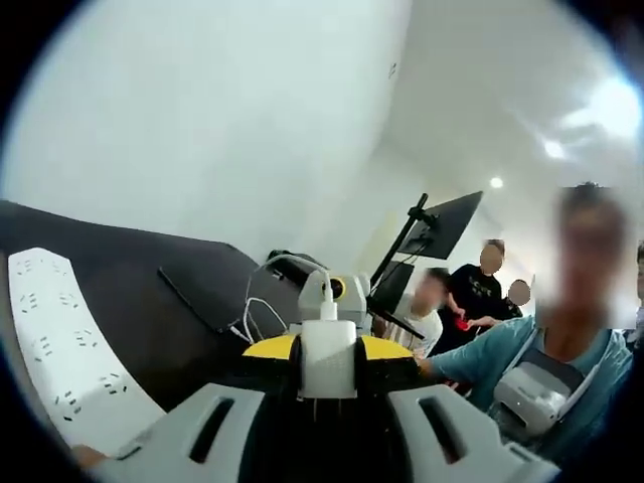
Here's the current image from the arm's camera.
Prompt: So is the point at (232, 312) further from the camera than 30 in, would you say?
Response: nope

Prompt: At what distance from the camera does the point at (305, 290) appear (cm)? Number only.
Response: 22.4

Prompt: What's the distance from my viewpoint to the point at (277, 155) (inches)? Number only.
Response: 28.5

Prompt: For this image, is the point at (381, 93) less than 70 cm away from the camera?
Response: nope

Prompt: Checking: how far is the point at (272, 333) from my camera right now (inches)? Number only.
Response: 14.7

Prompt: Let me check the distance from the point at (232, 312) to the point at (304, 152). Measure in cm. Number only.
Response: 78.0

